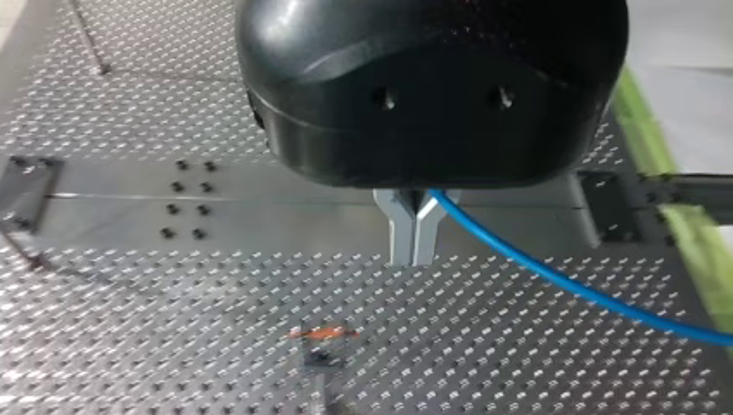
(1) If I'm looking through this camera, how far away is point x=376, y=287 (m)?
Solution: 0.513
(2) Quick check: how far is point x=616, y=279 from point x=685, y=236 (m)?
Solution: 0.116
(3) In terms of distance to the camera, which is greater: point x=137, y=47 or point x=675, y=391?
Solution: point x=137, y=47
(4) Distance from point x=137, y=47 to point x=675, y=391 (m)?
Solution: 0.725
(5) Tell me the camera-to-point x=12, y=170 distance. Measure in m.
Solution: 0.558
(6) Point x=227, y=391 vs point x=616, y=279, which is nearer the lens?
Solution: point x=227, y=391
